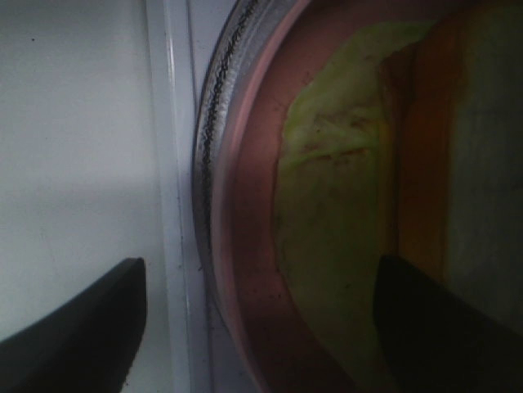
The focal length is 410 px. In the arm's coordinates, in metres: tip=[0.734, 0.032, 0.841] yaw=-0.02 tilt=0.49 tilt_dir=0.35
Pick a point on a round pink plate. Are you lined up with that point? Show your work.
Round pink plate: at (246, 246)
Going straight down, the gripper lands at: (215, 248)
Offset right in the image ≈ 0.009 m
Offset up in the image ≈ 0.001 m
Image right, in the arm's axes = (cos(yaw), sin(yaw)) = (cos(-0.02), sin(-0.02)) = (1.000, -0.020)
Image up, in the arm's axes = (-sin(yaw), cos(yaw)) = (0.020, 1.000)
Move = offset right × image right + offset up × image up = 0.009 × (1.000, -0.020) + 0.001 × (0.020, 1.000) = (0.009, 0.001) m
Target = tip + move = (0.734, 0.032) + (0.009, 0.001) = (0.743, 0.033) m
Distance to move = √(0.009² + 0.001²) = 0.009 m
Lined up (within 0.02 m)? 0.009 < 0.02, so yes
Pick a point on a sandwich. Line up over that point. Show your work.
Sandwich: at (343, 213)
Going straight down, the gripper lands at: (215, 248)
Offset right in the image ≈ 0.047 m
Offset up in the image ≈ 0.012 m
Image right, in the arm's axes = (cos(yaw), sin(yaw)) = (cos(-0.02), sin(-0.02)) = (1.000, -0.020)
Image up, in the arm's axes = (-sin(yaw), cos(yaw)) = (0.020, 1.000)
Move = offset right × image right + offset up × image up = 0.047 × (1.000, -0.020) + 0.012 × (0.020, 1.000) = (0.047, 0.011) m
Target = tip + move = (0.734, 0.032) + (0.047, 0.011) = (0.781, 0.043) m
Distance to move = √(0.047² + 0.011²) = 0.048 m
Already lined up (within 0.02 m)? 0.048 ≥ 0.02, so no
